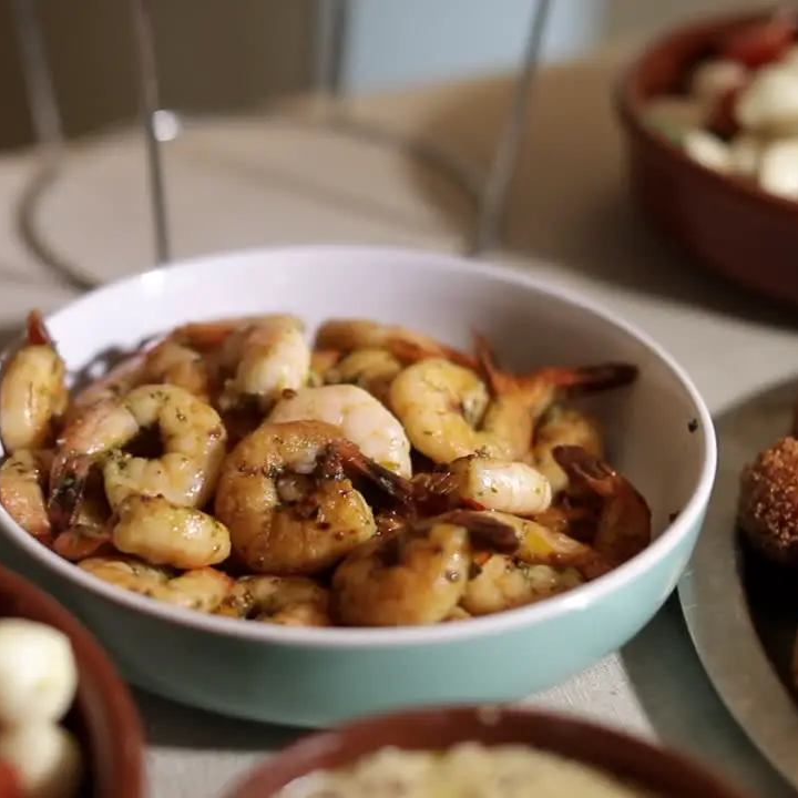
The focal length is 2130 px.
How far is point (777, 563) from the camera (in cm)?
56.8
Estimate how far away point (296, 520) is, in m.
0.54
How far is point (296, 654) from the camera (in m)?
0.49
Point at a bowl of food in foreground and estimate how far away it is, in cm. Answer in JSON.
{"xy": [339, 479], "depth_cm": 54.4}
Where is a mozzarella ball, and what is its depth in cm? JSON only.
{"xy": [14, 671], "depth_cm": 45.6}
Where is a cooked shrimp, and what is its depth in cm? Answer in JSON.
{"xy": [298, 498], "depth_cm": 54.1}
